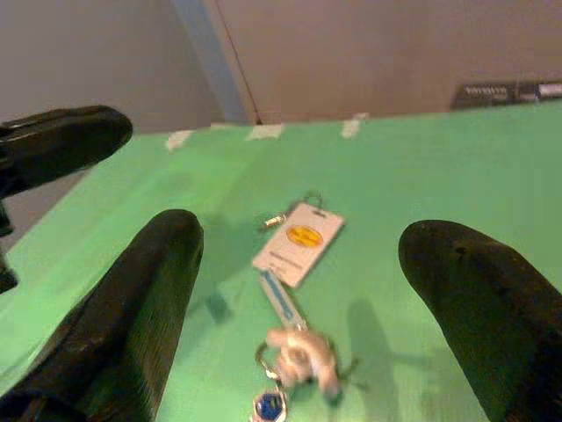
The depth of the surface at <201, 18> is 85.9 centimeters.
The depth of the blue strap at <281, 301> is 26.7 centimeters.
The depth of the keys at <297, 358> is 21.7 centimeters.
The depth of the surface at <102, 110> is 18.3 centimeters.
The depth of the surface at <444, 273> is 8.2 centimeters.
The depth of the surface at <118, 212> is 42.3 centimeters.
